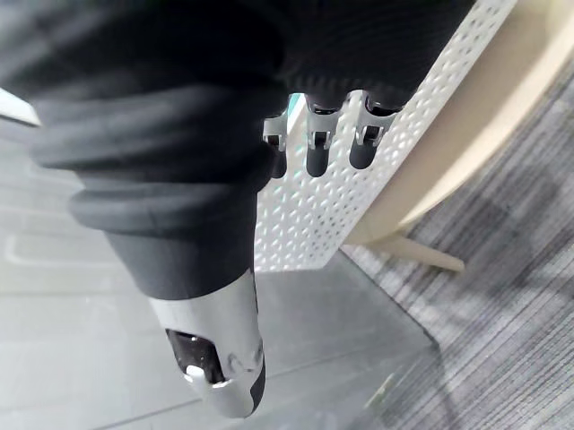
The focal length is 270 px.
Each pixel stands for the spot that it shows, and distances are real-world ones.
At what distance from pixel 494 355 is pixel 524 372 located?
4.7cm

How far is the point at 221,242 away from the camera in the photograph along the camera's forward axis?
0.06 m

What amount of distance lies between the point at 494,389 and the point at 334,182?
0.56 meters

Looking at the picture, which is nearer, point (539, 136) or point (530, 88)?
point (530, 88)

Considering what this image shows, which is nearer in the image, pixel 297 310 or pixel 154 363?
pixel 154 363

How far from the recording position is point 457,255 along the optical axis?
571 mm

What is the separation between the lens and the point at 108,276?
1.116 ft

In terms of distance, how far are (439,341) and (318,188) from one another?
544 mm

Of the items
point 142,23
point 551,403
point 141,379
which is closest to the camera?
point 142,23

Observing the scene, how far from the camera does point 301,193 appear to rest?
8.17 inches

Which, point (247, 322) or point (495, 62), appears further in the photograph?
point (495, 62)

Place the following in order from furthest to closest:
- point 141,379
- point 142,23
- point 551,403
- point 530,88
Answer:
point 551,403, point 141,379, point 530,88, point 142,23

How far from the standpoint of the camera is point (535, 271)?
1.577ft

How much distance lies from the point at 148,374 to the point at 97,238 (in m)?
0.23

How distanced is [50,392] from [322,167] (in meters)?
0.27

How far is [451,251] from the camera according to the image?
58.0 cm

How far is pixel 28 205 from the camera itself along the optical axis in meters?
0.38

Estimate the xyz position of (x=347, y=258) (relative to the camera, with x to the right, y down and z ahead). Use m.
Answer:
(0.183, 0.093, 0.756)

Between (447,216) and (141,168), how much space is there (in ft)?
2.19

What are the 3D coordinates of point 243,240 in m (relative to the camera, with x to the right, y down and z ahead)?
(-0.009, 0.004, 0.062)

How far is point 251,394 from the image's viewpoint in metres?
0.08

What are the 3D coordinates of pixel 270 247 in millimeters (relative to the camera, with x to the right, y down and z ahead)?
(-10, 19, 234)

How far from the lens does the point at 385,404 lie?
2.067ft
